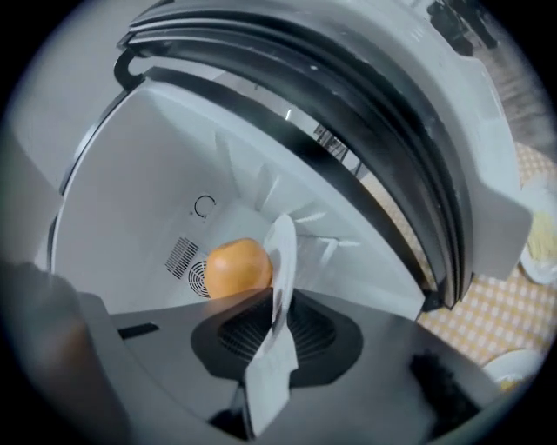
Operator: Please report how much more distance separates the camera from point (163,275) than from point (348,233). Report lengths in cm. Digits only.
Robot: 11.7
Operator: How far off is point (371,246) from whoever took this picture, in cm? Digits only.
Robot: 9.6
Operator: Of point (338,231) and point (216,187), which has the smaller depth?
Robot: point (338,231)
Operator: how far is point (346,229) from point (163,275) in real life
Report lengths in cm. Digits only.
Robot: 35.1
Operator: Looking at this photo, what's the depth of point (204,293), in cm? Digits only.
Robot: 23.6
Operator: Guess how far point (346,229) is from the lens. Report lengths in cm. Digits only.
Robot: 10.1
Operator: how far is point (204,293) from point (338,231) in real life
Report lengths in cm. Digits only.
Robot: 28.3
